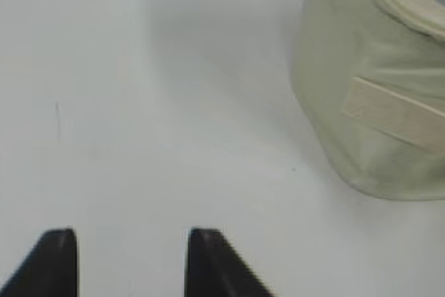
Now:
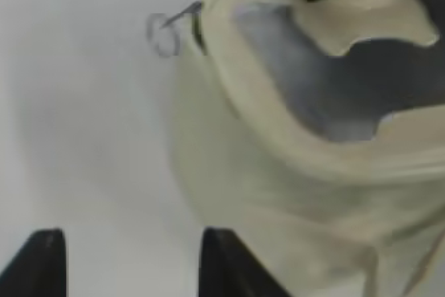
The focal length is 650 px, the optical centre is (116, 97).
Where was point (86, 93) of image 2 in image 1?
[214, 20]
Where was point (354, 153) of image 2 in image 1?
out of view
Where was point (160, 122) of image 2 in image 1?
[280, 53]
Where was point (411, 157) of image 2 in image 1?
out of view
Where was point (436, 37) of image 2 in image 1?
out of view
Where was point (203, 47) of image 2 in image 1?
out of view
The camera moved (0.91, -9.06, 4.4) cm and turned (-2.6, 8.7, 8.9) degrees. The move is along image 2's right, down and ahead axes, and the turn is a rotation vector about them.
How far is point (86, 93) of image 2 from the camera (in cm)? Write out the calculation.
Match in image 1: (214, 20)
Lens distortion: small
With the camera's turn undone = (214, 20) rotated by (2.6, -8.7, -8.9) degrees = (100, -16)
Shift in y = -16 - 93 = -109 px
Pixels from centre = -16 - 97 = -113 px
Depth = (focal length * move down - pixels from centre * move ahead) / shift = (650 * (-9.06) - (-113) * 4.4) / (-109) = (-5889 - (-497.2)) / (-109) = -5391.8 / (-109) = 49.5 cm
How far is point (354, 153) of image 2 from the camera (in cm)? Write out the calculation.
Match in image 1: out of view, so can't triangulate
Estimated depth ~ 26.7 cm
